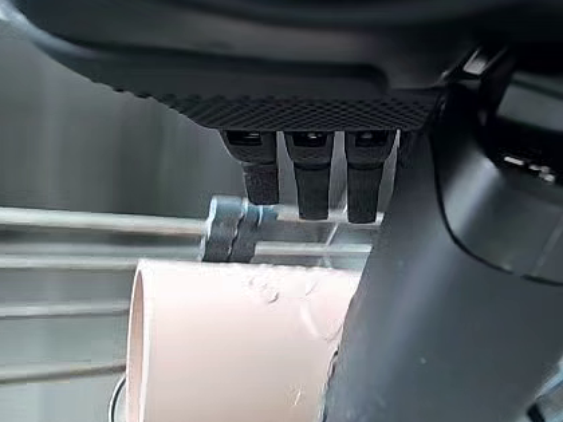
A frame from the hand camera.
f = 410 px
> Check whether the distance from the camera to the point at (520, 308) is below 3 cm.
No
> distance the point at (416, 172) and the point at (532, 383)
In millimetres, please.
44
